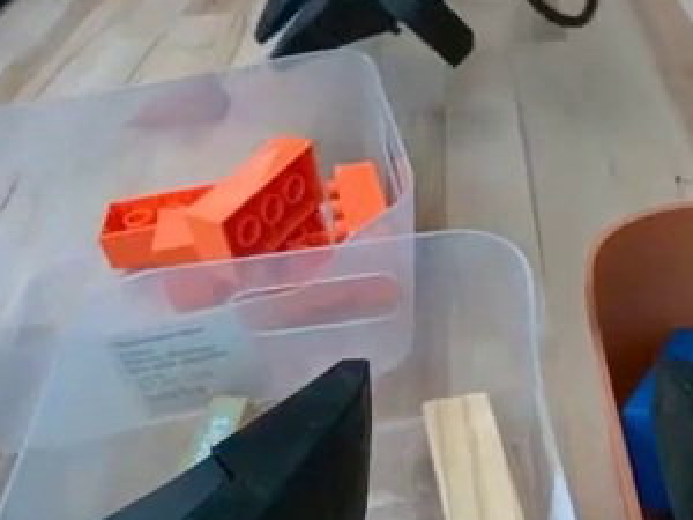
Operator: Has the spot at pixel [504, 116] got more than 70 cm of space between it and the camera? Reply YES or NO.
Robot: NO.
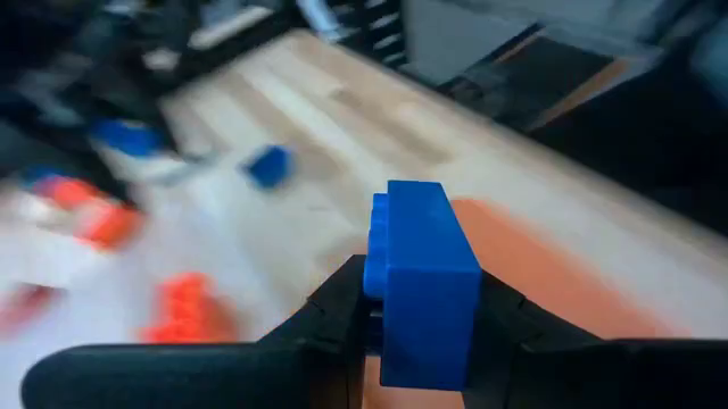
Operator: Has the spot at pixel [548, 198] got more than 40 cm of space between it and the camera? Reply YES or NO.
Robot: NO.
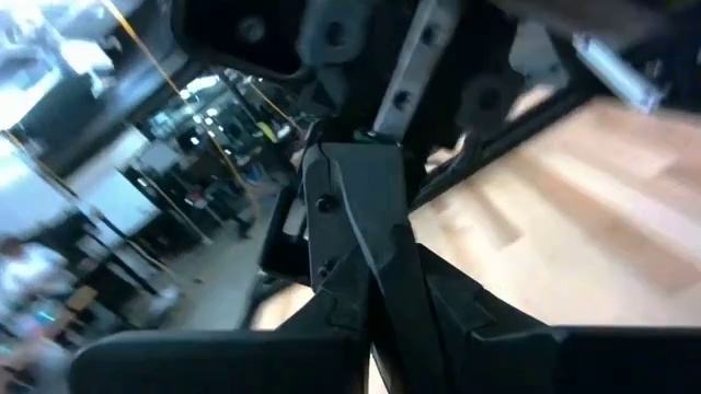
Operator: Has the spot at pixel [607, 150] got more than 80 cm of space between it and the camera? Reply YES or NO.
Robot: NO.
